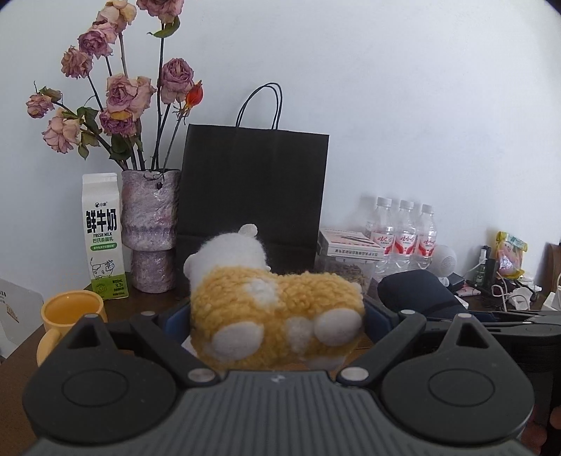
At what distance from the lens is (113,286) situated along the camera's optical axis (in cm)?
41.6

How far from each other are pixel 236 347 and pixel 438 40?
0.84 meters

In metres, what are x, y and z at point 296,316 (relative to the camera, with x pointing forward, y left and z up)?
(0.115, -0.008, -0.037)

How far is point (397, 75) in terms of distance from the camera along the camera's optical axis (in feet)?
1.66

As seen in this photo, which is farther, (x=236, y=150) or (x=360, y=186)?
(x=360, y=186)

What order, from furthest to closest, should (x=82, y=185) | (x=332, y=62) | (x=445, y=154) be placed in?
(x=445, y=154) → (x=332, y=62) → (x=82, y=185)

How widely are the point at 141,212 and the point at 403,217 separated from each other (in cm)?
55.4

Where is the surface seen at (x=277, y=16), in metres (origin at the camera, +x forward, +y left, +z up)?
(0.455, 0.004, 0.510)

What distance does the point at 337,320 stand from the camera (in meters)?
0.11

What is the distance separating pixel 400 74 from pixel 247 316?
662mm

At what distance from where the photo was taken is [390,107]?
0.53m

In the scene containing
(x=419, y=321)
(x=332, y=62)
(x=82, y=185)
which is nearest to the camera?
(x=419, y=321)

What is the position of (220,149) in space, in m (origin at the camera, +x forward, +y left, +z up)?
(0.432, 0.102, 0.148)

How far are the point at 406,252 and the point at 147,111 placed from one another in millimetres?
666

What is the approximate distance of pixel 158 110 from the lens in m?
0.35

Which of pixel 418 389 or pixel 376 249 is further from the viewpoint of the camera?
pixel 376 249

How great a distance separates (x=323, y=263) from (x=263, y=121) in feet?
1.02

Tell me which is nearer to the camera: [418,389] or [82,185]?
[418,389]

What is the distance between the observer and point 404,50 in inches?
19.21

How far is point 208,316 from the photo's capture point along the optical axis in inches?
4.26

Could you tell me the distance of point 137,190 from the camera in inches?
16.22

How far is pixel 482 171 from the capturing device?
1.883 feet

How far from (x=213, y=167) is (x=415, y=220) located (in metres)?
0.47
